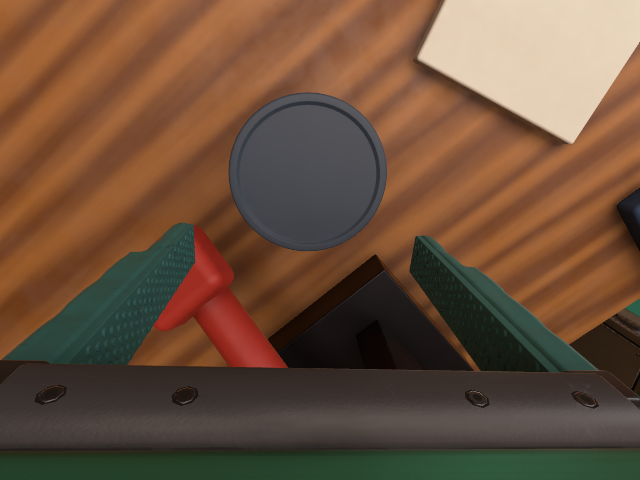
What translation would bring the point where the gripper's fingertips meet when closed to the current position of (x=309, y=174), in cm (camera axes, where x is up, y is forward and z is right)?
(4.8, 2.3, 0.1)

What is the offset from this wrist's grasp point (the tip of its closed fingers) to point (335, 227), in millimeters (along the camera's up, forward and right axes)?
(14, 37, 19)

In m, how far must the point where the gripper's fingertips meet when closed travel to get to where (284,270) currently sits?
0.180

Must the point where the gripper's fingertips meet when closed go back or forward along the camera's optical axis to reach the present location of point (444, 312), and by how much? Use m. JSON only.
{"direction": "back", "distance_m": 0.043}

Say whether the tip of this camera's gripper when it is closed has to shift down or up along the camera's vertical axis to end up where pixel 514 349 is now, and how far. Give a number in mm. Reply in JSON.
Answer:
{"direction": "down", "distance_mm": 31}

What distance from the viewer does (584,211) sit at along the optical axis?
1.260 ft

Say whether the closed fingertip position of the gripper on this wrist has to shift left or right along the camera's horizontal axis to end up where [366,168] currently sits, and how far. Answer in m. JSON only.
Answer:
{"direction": "right", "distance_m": 0.039}

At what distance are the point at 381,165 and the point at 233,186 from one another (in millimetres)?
98

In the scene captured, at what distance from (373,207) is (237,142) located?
99mm

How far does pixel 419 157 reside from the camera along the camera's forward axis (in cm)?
35.0

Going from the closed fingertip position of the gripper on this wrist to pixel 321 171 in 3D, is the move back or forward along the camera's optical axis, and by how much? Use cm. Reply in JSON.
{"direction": "forward", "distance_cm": 2.2}

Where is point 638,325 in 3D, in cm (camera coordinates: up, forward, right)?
(-11.5, 47.2, 43.0)

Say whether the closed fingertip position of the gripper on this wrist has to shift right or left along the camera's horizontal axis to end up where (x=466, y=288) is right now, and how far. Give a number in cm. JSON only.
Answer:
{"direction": "right", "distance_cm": 7.0}

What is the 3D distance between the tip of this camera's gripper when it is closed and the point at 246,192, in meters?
0.060

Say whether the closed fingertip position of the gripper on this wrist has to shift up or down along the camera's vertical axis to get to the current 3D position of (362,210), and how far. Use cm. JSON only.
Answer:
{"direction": "up", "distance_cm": 2.6}

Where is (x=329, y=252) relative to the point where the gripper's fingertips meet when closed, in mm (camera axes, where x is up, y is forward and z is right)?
(-8, 171, 18)

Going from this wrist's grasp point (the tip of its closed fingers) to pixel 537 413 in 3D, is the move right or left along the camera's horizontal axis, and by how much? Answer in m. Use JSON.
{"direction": "right", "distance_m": 0.051}

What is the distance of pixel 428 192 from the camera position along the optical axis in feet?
1.194

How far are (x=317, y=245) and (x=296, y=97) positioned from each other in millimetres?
97

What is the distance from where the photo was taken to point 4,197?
336 millimetres
